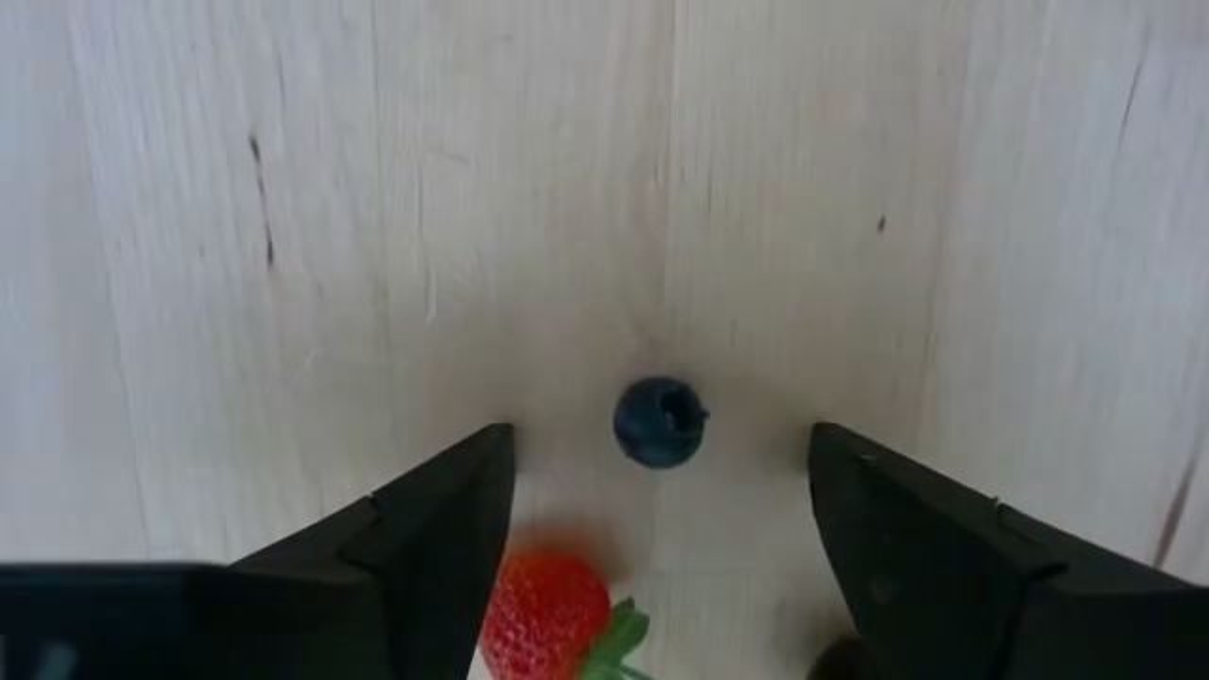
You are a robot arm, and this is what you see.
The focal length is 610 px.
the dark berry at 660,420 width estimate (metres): 0.015
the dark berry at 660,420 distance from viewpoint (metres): 0.100
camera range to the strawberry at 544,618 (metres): 0.101
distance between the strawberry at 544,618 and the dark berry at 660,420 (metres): 0.038
